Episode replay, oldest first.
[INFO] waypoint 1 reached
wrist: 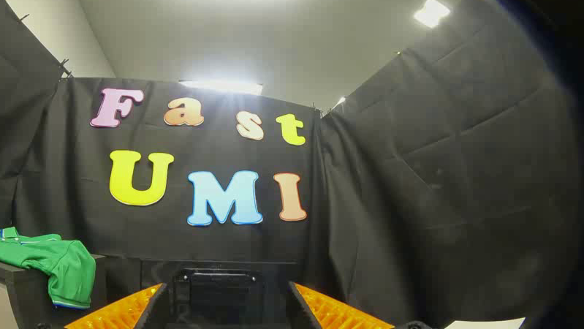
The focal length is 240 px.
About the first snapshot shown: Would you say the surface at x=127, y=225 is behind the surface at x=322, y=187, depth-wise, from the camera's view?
no
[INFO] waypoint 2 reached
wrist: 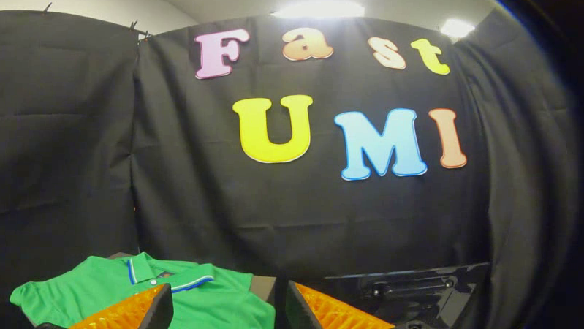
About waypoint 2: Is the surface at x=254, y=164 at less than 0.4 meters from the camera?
no
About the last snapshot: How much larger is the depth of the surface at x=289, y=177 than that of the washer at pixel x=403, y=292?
Behind the washer at pixel x=403, y=292, at a greater camera distance, sits the surface at x=289, y=177, by 0.60 meters.
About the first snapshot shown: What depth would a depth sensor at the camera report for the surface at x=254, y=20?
Along the camera's viewing axis, the surface at x=254, y=20 is 1.93 meters out.
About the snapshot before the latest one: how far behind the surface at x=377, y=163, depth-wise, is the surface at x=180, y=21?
The surface at x=180, y=21 sits deeper in the scene than the surface at x=377, y=163, by 0.56 meters.
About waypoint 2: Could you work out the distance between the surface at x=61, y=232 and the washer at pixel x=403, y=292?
Taking depth into account, the surface at x=61, y=232 and the washer at pixel x=403, y=292 are 1.03 meters apart.
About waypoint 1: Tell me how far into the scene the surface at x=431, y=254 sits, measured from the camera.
The z-distance from the camera to the surface at x=431, y=254 is 0.80 meters.
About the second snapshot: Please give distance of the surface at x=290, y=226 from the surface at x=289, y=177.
distance from the surface at x=290, y=226 to the surface at x=289, y=177 is roughly 0.22 meters
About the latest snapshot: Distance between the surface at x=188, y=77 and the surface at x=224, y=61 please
The segment joining the surface at x=188, y=77 and the surface at x=224, y=61 has a length of 0.19 meters.
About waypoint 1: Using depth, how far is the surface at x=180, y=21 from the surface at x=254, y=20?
Taking depth into account, the surface at x=180, y=21 and the surface at x=254, y=20 are 0.72 meters apart.
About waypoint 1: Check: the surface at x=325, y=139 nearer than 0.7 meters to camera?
no
